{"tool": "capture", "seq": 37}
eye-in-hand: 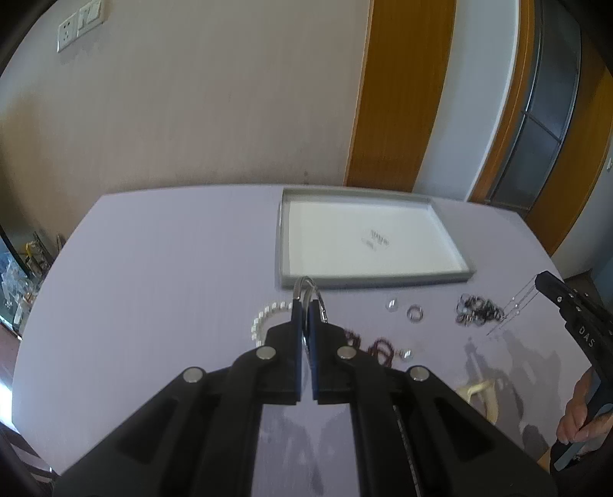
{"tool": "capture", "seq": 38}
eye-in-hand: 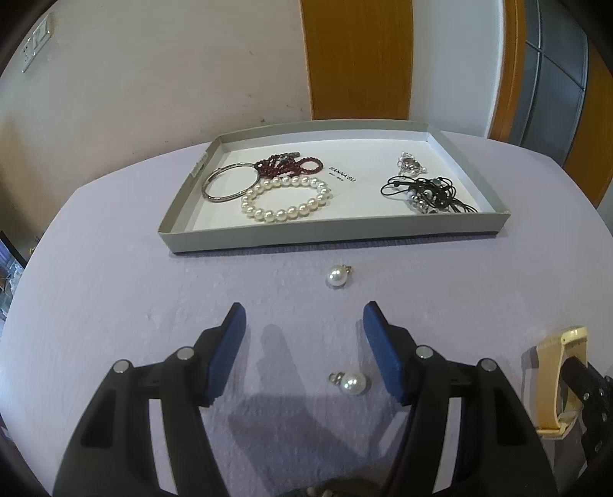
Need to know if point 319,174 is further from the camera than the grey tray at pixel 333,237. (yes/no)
Yes
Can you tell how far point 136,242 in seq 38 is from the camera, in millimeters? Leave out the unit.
204
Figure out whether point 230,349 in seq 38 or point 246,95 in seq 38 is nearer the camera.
point 230,349 in seq 38
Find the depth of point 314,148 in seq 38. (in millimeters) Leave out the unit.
278
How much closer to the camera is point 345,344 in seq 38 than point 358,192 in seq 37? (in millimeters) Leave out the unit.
291
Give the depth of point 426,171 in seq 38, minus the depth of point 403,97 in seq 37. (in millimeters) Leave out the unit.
-114
